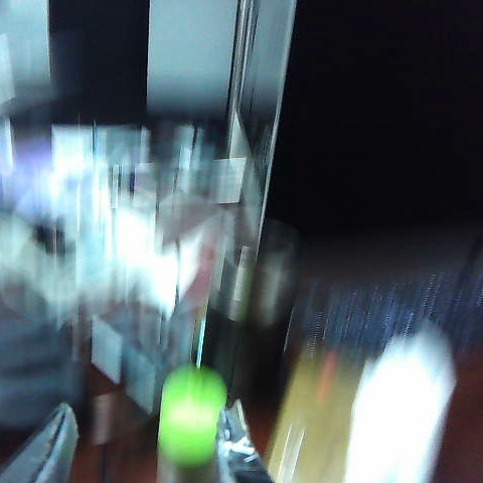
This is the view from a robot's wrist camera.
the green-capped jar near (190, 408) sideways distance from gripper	right by 10 millimeters
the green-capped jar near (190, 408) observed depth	379 millimeters
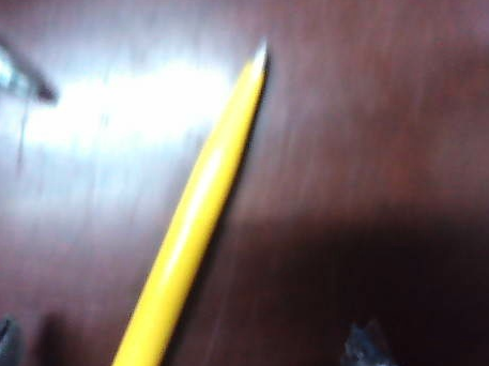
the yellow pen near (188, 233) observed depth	103 millimeters
